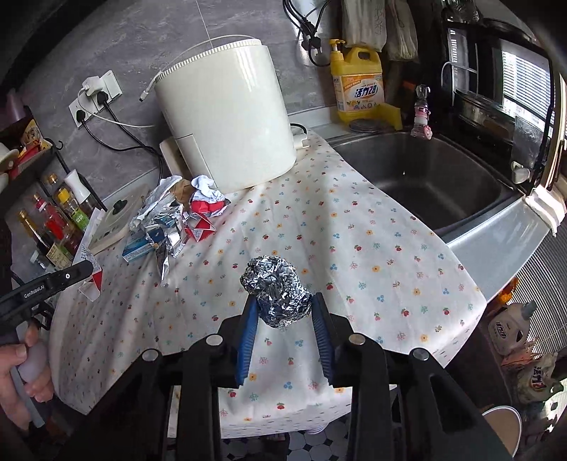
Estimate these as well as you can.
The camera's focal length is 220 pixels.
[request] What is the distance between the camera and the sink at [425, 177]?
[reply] 47.0cm
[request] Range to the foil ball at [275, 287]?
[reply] 12.6cm
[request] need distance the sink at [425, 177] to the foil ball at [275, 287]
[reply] 55.2cm
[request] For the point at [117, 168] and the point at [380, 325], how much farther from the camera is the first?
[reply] 30.5cm
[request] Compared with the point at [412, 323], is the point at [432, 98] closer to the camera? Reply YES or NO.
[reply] NO
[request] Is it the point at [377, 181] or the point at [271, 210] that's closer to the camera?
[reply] the point at [271, 210]
